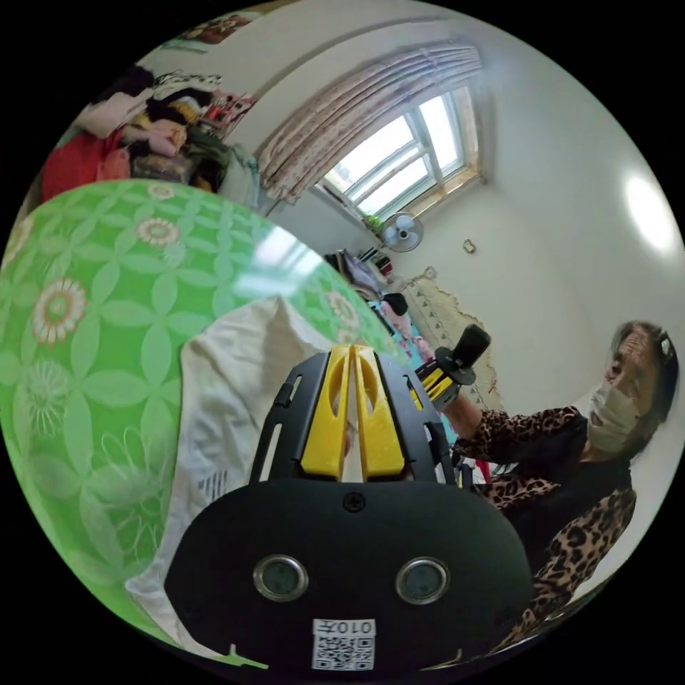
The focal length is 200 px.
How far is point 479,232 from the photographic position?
183.8 centimetres

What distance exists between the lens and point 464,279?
2005mm

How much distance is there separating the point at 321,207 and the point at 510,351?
2.36m

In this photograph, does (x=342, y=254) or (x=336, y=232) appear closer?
(x=342, y=254)

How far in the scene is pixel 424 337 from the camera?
7.071 feet

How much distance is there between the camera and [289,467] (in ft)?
0.20

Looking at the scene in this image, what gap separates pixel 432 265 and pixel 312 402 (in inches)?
100.33

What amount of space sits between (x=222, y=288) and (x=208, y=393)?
0.13m

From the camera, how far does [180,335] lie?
0.14m

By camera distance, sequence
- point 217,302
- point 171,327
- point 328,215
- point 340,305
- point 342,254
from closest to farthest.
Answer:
point 171,327
point 217,302
point 340,305
point 342,254
point 328,215

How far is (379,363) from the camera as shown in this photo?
0.344 ft

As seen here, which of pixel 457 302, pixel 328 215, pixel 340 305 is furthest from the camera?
pixel 457 302

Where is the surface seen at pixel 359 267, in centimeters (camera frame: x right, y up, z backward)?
(8.2, 46.9, -109.0)

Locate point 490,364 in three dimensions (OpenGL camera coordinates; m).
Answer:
(1.574, -0.163, -1.851)

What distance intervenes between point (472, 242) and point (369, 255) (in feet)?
4.27

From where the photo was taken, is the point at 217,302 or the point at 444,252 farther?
the point at 444,252

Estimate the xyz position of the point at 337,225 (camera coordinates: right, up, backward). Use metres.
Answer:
(-0.077, 1.144, -1.660)

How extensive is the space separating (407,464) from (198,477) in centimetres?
14.1

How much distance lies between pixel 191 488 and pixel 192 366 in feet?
0.32

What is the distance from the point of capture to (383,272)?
2414mm

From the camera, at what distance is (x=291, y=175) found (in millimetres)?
950

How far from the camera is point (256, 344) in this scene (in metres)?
0.21

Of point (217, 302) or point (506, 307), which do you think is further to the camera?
point (506, 307)
